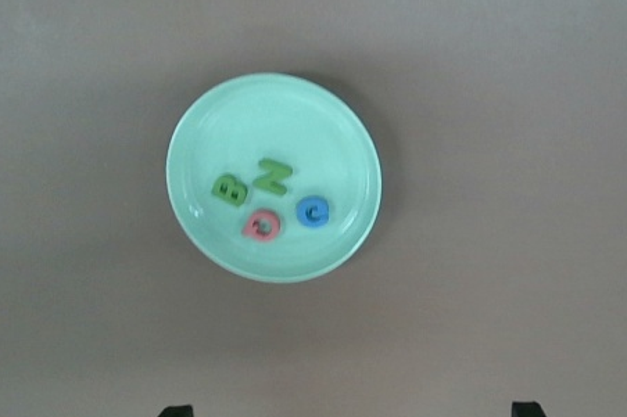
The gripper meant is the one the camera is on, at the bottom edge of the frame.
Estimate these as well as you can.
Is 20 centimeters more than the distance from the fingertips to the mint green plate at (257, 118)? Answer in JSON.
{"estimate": false}
